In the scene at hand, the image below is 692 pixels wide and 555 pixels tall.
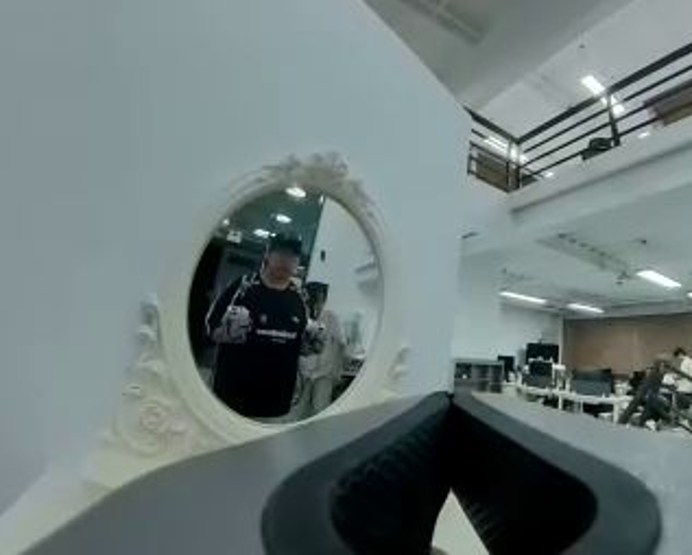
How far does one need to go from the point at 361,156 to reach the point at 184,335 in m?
0.61

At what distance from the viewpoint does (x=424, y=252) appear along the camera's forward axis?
92.4cm

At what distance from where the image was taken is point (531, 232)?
117.18 inches

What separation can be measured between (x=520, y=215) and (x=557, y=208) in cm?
48.3

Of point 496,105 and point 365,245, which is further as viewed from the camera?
point 496,105

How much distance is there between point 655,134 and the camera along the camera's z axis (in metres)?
1.57

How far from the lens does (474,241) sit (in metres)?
3.86

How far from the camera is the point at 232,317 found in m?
0.79

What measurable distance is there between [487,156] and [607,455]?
3.80 meters

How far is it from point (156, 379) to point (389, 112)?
0.91m

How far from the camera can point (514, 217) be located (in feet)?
10.22

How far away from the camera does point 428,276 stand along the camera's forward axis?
92.3 centimetres

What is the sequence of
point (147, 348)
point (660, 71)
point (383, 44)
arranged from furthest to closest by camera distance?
point (660, 71) → point (383, 44) → point (147, 348)

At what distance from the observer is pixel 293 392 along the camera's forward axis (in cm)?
81.5

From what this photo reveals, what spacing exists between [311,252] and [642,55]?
16.421 feet

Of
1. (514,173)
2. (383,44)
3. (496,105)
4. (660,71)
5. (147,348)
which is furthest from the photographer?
(496,105)

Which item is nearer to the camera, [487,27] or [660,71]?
[660,71]

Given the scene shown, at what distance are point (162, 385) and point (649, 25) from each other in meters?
5.25

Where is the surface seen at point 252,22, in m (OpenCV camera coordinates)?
(-0.306, -0.693, 0.789)

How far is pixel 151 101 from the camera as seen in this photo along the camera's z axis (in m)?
0.70

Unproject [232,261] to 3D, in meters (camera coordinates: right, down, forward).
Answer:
(-0.266, -0.035, 0.789)

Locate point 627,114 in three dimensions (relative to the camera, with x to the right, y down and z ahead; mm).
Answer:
(2428, -1435, 1976)

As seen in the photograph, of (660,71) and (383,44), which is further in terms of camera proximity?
(660,71)
